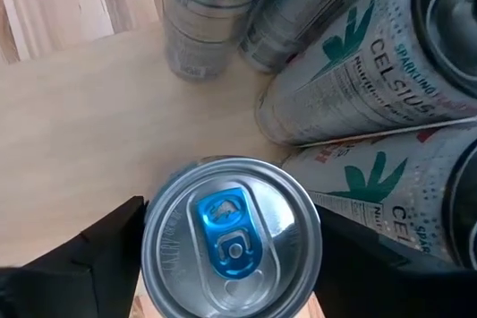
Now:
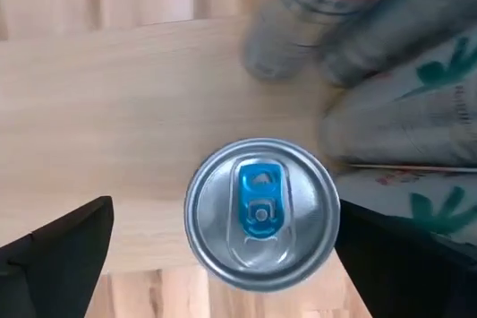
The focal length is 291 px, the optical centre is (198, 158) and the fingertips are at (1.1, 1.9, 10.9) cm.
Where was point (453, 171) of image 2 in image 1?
[376, 136]
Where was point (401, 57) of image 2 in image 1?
[312, 36]
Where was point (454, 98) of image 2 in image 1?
[356, 69]
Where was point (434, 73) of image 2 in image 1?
[336, 47]
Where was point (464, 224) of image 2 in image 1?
[392, 188]
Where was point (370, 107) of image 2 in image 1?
[295, 89]
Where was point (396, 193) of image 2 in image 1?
[333, 168]
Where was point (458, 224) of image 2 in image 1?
[387, 189]
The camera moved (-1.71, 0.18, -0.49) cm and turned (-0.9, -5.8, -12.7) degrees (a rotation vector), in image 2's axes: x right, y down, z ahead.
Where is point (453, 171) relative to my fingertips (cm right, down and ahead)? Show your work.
Match in image 1: (376, 136)
Lens distortion: small
Corrected for the turn = (376, 136) rotated by (0.9, 5.8, 12.7) degrees = (420, 176)
Disparity in x = 420 − 453 = -33 px
Pixels from centre = 420 − 198 = 222 px
Depth = (focal length × move right − pixels from centre × move ahead) ÷ disparity = (291 × (-1.71) − 222 × (-0.49)) ÷ (-33) = (-497.61 − (-108.78)) ÷ (-33) = -388.83 ÷ (-33) = 11.8 cm
Right of the camera ≈ 10.5 cm
Down from the camera ≈ 0.5 cm
Offset = (right, down, depth) − fingertips = (10.5, 0.5, 11.8) − (1.1, 1.9, 10.9) = (9.4, -1.4, 0.9) cm
Would closing now pinch that exact spot? no
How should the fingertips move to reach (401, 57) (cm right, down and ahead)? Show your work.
Match in image 1: (312, 36)
Lens distortion: small
Corrected for the turn = (312, 36) rotated by (0.9, 5.8, 12.7) degrees = (375, 57)
Disparity in x = 375 − 401 = -26 px
Pixels from centre = 375 − 198 = 177 px
Depth = (focal length × move right − pixels from centre × move ahead) ÷ disparity = (291 × (-1.71) − 177 × (-0.49)) ÷ (-26) = (-497.61 − (-86.73)) ÷ (-26) = -410.88 ÷ (-26) = 15.8 cm
Right of the camera = (x − centre x) × depth ÷ focal length = (401 − 198) × 15.8 ÷ 291 = 11.0 cm
Down from the camera = (y − centre y) × depth ÷ focal length = (57 − 158) × 15.8 ÷ 291 = -5.5 cm
Offset = (right, down, depth) − fingertips = (11.0, -5.5, 15.8) − (1.1, 1.9, 10.9) = (9.9, -7.4, 4.9) cm
Would closing now pinch that exact spot? no
